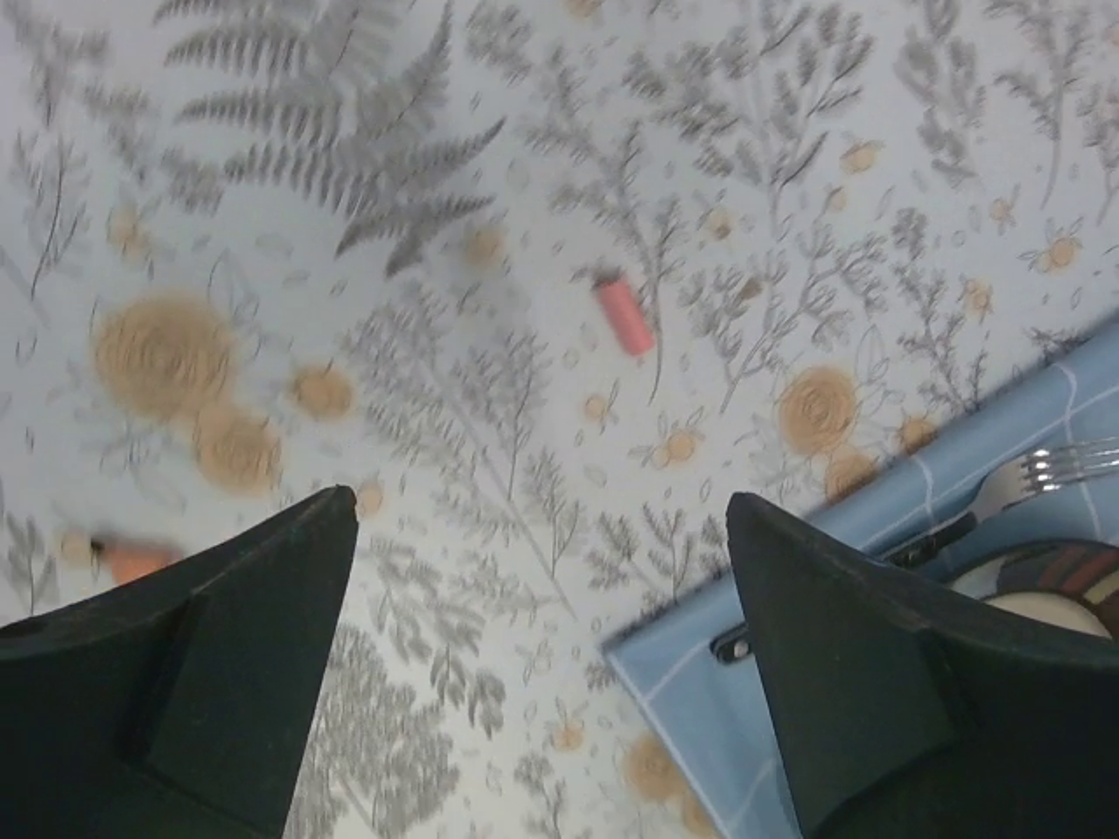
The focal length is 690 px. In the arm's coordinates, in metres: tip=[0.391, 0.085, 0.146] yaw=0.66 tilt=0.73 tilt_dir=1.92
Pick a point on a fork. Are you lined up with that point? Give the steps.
Fork: at (1032, 472)
Where the gripper would land, going straight down: (458, 412)
Error right in the picture ≈ 0.271 m
Error up in the picture ≈ -0.036 m
Picture right, in the arm's axes = (cos(yaw), sin(yaw)) = (cos(0.66), sin(0.66)) = (0.790, 0.613)
Picture up, in the arm's axes = (-sin(yaw), cos(yaw)) = (-0.613, 0.790)
Move = error right × picture right + error up × picture up = 0.271 × (0.790, 0.613) + (-0.036) × (-0.613, 0.790) = (0.236, 0.138) m
New position = tip + move = (0.391, 0.085) + (0.236, 0.138) = (0.627, 0.223) m
Length of the move = √(0.236² + 0.138²) = 0.273 m
Lined up (within 0.02 m)? 0.273 ≥ 0.02, so no
